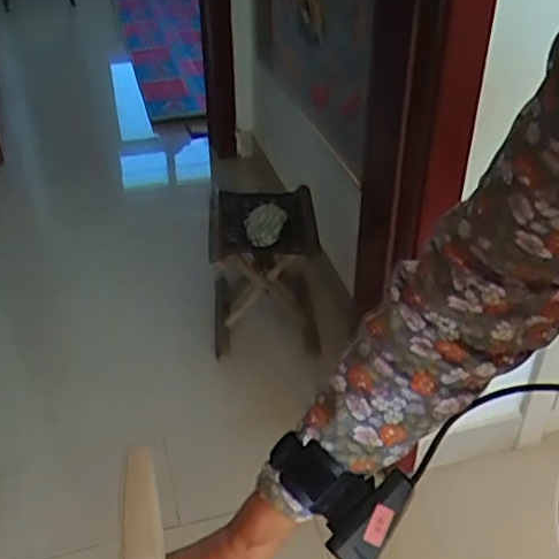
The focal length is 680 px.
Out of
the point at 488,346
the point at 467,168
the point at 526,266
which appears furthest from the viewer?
the point at 467,168

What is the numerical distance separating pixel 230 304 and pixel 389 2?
96.6cm

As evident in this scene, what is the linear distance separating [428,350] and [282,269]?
135.9 cm

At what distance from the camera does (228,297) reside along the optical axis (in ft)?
6.179

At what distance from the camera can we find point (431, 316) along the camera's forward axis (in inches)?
16.67

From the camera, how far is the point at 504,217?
36.3 centimetres

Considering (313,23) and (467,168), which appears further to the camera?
(313,23)

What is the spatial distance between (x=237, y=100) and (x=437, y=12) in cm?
205.9

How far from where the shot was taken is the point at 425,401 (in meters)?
0.433

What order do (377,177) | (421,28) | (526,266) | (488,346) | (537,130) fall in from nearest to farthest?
1. (537,130)
2. (526,266)
3. (488,346)
4. (421,28)
5. (377,177)

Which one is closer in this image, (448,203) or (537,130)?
(537,130)

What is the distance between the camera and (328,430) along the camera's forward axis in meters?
0.438

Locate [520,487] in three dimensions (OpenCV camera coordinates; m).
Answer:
(0.397, 0.343, 1.136)

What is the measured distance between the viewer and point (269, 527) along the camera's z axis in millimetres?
441

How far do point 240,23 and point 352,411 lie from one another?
8.490 ft

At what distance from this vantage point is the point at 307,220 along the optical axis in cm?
177.1

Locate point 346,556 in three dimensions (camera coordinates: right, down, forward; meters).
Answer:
(0.043, 0.177, 0.438)

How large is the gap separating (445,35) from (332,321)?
3.273ft

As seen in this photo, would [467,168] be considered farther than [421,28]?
Yes

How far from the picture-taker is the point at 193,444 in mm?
1725

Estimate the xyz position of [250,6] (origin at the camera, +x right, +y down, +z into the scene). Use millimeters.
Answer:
(-116, -1080, 2680)

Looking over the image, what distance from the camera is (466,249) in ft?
1.261

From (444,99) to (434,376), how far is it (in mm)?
629
